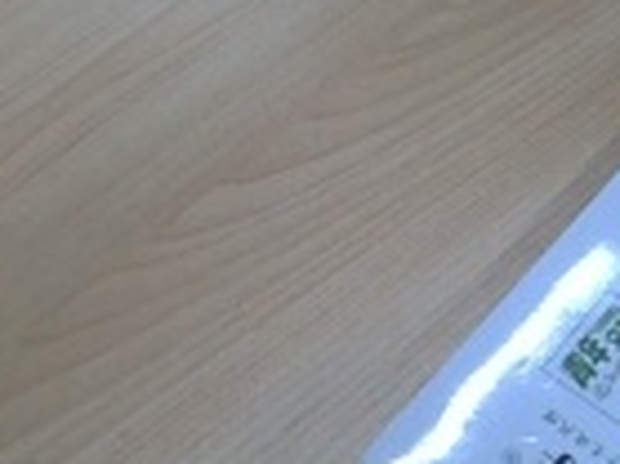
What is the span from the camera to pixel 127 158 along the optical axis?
0.828 ft

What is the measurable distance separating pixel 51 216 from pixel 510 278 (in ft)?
0.373

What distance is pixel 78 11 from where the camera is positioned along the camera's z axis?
0.283 metres

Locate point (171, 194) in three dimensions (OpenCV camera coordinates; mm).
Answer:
(-35, -9, 246)

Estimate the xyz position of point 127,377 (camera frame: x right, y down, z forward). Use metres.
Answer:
(-0.042, 0.033, 0.217)

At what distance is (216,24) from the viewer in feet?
0.913

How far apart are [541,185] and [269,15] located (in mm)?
92

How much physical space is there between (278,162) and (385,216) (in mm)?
32

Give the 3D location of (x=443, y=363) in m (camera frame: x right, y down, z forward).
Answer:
(0.030, 0.030, 0.217)

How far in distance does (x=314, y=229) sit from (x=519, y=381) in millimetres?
68

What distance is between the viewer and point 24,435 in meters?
0.210

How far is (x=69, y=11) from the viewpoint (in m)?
0.283

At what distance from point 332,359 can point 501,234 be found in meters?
0.053

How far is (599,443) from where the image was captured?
186 mm

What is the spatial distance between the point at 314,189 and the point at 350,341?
44mm

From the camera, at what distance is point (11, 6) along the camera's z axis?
11.23 inches

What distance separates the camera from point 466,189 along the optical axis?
24.3 cm

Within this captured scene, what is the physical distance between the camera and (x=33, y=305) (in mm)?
228
